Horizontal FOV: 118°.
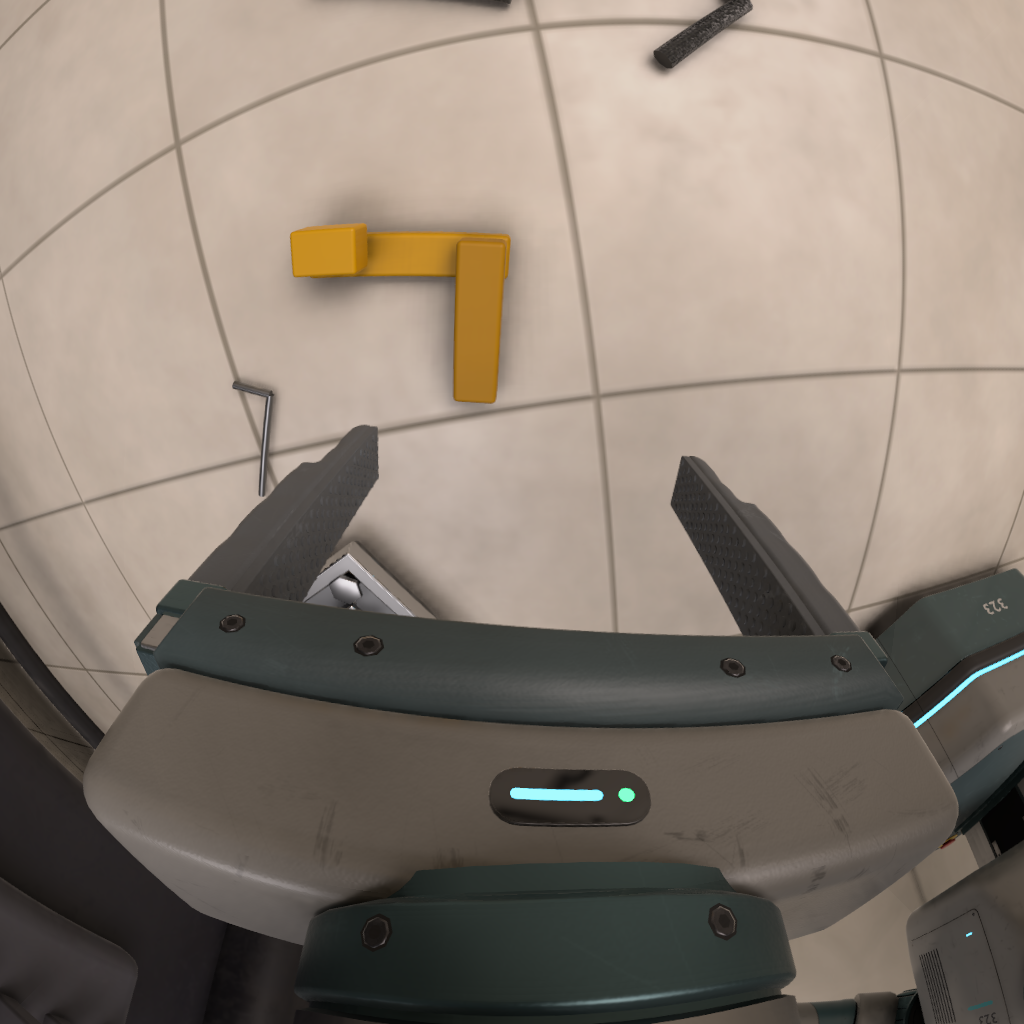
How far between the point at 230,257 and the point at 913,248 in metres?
0.626

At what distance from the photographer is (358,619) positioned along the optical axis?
7.7 centimetres

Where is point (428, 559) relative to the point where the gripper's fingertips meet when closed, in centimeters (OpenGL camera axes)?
(-9.3, -6.8, -29.3)

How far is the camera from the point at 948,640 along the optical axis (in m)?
0.420

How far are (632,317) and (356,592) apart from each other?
14.18 inches

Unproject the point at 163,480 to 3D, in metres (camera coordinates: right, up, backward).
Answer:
(-0.388, 0.035, -0.457)

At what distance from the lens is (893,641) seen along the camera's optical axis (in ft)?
1.617

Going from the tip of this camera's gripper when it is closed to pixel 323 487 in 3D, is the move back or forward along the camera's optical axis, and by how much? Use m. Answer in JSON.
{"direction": "back", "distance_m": 0.063}

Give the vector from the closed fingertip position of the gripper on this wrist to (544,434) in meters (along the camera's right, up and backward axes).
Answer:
(0.021, 0.048, -0.221)

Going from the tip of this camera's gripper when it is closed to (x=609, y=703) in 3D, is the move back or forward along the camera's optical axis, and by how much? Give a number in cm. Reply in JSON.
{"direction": "back", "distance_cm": 14.1}

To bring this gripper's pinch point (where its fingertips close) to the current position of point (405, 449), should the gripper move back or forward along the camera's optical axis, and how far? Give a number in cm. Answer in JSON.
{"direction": "forward", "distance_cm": 23.0}

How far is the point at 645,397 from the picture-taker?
408 millimetres

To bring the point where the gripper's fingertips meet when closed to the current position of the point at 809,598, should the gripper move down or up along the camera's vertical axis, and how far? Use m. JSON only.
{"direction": "down", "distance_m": 0.042}

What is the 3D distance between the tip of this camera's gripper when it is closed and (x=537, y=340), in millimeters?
215

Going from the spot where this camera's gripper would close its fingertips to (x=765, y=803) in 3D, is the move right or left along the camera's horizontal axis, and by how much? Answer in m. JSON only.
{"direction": "right", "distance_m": 0.025}

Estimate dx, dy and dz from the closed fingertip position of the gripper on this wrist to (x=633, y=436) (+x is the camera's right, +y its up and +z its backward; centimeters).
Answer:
(10.0, 4.7, -22.0)

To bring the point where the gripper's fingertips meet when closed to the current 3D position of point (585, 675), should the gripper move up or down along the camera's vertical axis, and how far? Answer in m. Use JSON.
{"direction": "down", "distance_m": 0.044}

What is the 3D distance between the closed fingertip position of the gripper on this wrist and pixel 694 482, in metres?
0.069

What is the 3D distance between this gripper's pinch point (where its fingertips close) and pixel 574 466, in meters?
0.242

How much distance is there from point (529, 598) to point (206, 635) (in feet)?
1.534
